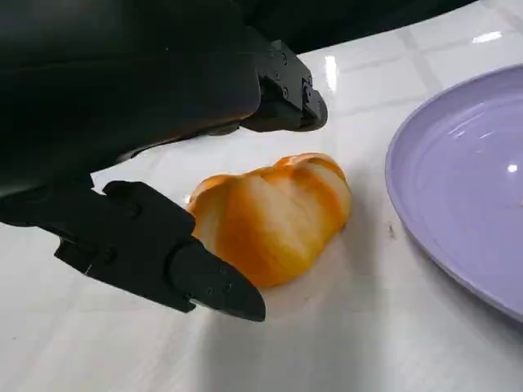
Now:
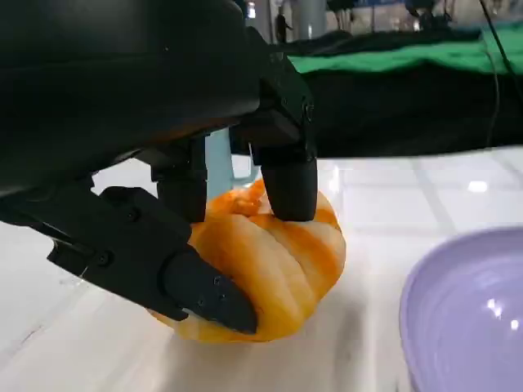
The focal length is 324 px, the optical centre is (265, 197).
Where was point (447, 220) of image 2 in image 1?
[437, 82]
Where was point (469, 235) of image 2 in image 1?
[452, 86]
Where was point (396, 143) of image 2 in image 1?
[386, 18]
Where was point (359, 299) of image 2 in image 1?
[361, 167]
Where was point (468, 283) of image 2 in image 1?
[454, 130]
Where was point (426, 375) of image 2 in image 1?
[419, 206]
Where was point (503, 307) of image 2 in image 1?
[486, 142]
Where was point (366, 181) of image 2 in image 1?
[356, 64]
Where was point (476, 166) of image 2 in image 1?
[467, 20]
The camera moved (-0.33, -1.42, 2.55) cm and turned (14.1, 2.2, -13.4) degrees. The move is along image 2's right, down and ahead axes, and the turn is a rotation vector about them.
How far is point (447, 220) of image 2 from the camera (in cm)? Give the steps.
Same point in image 1: (437, 82)
Lens distortion: small
Corrected for the turn = (437, 82) rotated by (-14.1, -2.2, 13.4) degrees = (427, 205)
Disparity in x = 427 - 447 = -20 px
Pixels from centre = 427 - 265 = 162 px
Depth = (focal length × move right - pixels from centre × move ahead) / disparity = (324 × (-0.33) - 162 × 2.55) / (-20) = (-106.92 - 413.1) / (-20) = -520.02 / (-20) = 26.0 cm
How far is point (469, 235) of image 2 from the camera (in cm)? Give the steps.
Same point in image 1: (452, 86)
Lens distortion: small
Corrected for the turn = (452, 86) rotated by (-14.1, -2.2, 13.4) degrees = (440, 212)
Disparity in x = 440 - 469 = -29 px
Pixels from centre = 440 - 265 = 175 px
Depth = (focal length × move right - pixels from centre × move ahead) / disparity = (324 × (-0.33) - 175 × 2.55) / (-29) = (-106.92 - 446.25) / (-29) = -553.17 / (-29) = 19.1 cm
